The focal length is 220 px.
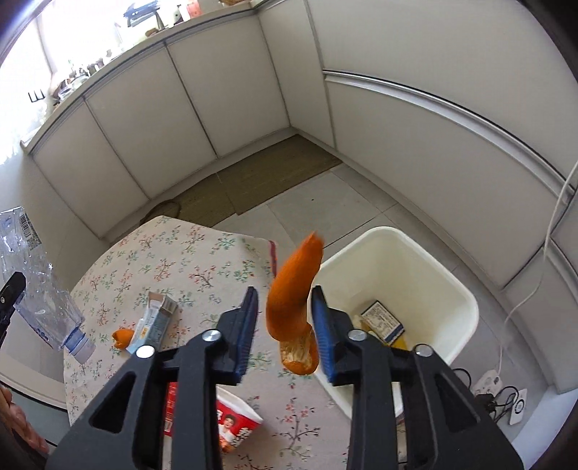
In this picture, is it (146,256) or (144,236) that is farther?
(144,236)

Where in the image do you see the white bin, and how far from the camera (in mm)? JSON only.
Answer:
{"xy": [426, 289], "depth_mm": 301}

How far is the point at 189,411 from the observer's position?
4.2 cm

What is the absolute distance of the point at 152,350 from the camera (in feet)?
0.215

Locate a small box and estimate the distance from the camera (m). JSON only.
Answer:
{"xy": [380, 321], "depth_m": 0.449}

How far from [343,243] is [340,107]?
0.437 m

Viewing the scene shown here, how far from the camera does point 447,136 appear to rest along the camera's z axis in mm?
327

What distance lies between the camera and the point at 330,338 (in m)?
0.076

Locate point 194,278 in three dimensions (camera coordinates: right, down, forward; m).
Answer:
(-0.157, 0.068, 0.361)

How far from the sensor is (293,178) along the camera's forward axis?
0.890 m

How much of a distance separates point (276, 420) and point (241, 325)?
0.211 m

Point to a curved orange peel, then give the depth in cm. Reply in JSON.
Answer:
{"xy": [294, 300], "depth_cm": 10.6}

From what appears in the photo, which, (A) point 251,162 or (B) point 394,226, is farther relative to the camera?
(A) point 251,162

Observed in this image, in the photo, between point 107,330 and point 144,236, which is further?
point 144,236

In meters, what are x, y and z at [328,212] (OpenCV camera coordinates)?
(0.148, -0.089, 0.735)

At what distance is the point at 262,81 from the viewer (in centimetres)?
82.4

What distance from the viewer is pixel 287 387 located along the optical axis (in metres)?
0.222

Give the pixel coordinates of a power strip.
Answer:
[518, 407]

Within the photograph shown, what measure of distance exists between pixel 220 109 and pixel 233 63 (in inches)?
8.84

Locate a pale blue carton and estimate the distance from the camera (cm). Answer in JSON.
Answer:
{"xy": [154, 321], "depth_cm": 28.4}

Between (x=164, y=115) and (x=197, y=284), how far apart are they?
2.621 feet

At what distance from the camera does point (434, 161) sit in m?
0.398
